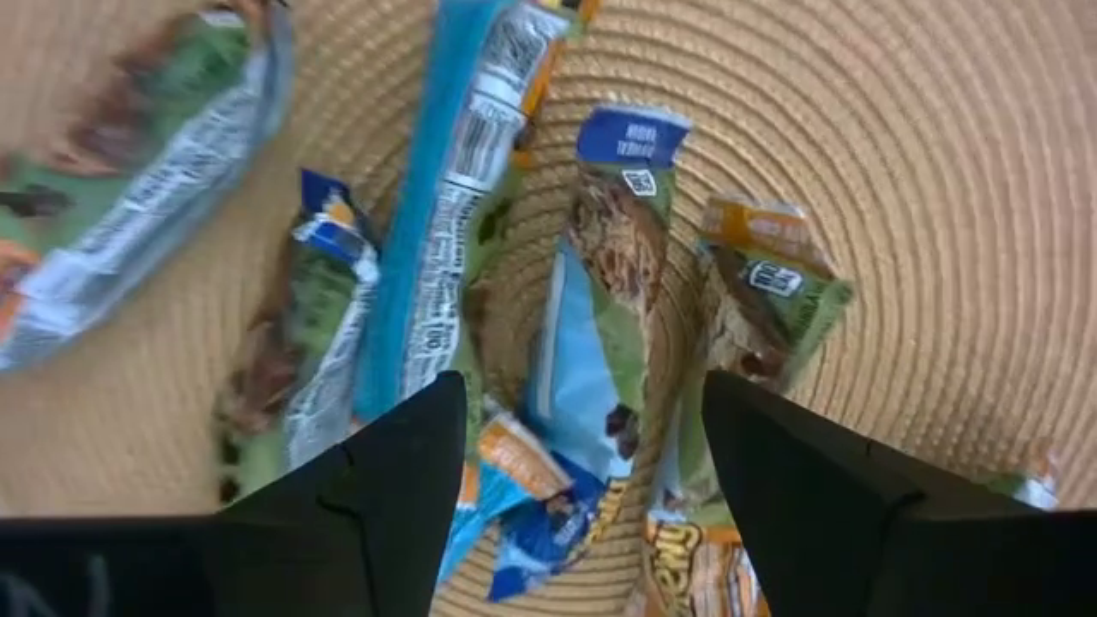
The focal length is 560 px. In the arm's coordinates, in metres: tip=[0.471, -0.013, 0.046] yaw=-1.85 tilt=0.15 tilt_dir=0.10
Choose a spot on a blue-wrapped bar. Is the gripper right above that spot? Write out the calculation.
Blue-wrapped bar: at (583, 326)
Going straight down, the gripper lands at: (595, 357)
Offset right in the image ≈ -0.003 m
Offset up in the image ≈ 0.007 m
Image right, in the arm's axes = (cos(yaw), sin(yaw)) = (cos(-1.85), sin(-1.85)) = (-0.276, -0.961)
Image up, in the arm's axes = (-sin(yaw), cos(yaw)) = (0.961, -0.276)
Move = offset right · image right + offset up · image up = -0.003 · (-0.276, -0.961) + 0.007 · (0.961, -0.276) = (0.008, 0.001) m
Target = tip + move = (0.471, -0.013) + (0.008, 0.001) = (0.479, -0.012) m
Length of the move = √(0.008² + 0.001²) = 0.008 m
Lined up (within 0.02 m)? 0.008 < 0.02, so yes
